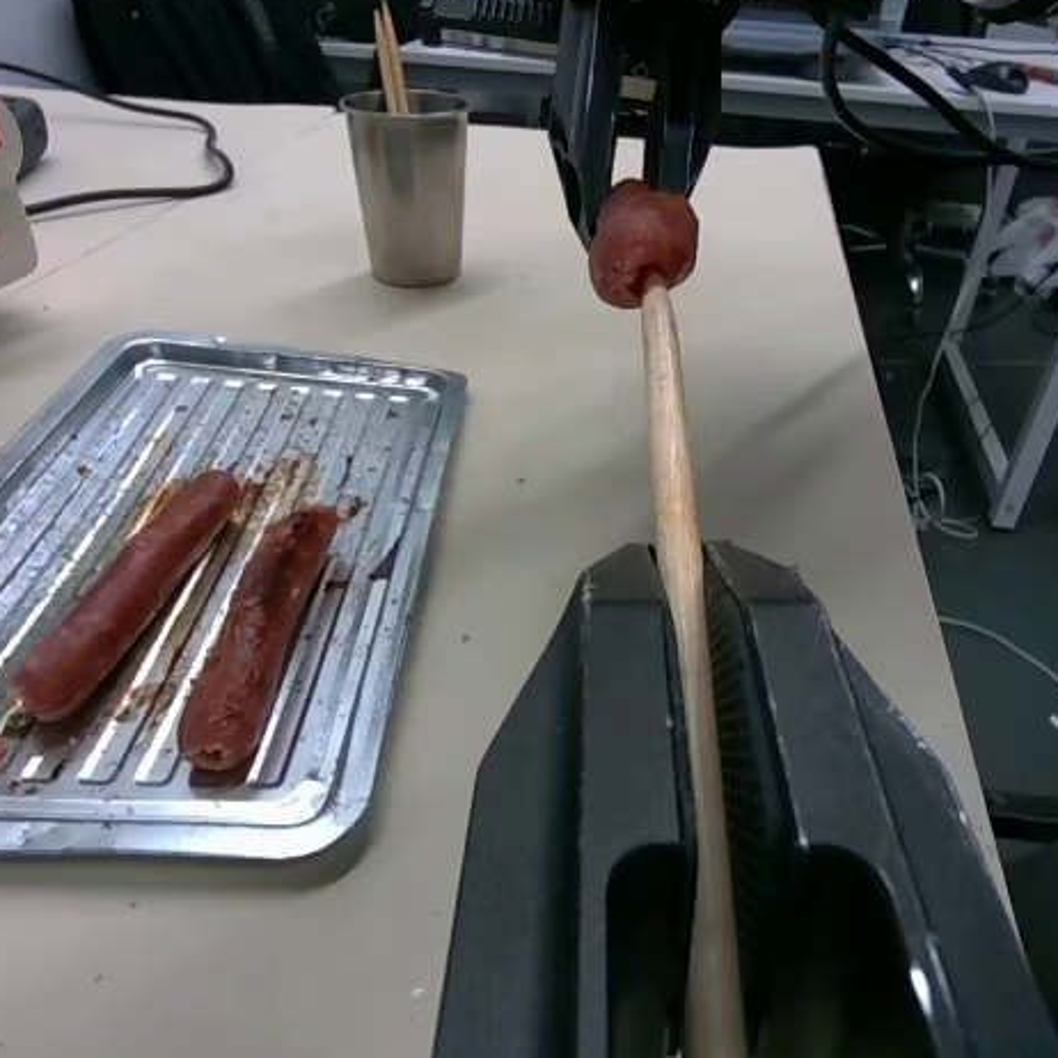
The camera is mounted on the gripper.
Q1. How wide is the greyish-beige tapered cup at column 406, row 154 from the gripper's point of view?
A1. ~5.1 centimeters

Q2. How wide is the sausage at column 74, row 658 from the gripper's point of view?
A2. ~1.8 centimeters

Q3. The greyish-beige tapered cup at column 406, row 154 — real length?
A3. ~8.1 centimeters

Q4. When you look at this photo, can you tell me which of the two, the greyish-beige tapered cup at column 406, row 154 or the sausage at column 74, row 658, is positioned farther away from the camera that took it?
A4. the greyish-beige tapered cup

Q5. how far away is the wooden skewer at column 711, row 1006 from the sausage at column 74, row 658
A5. ~19.9 centimeters

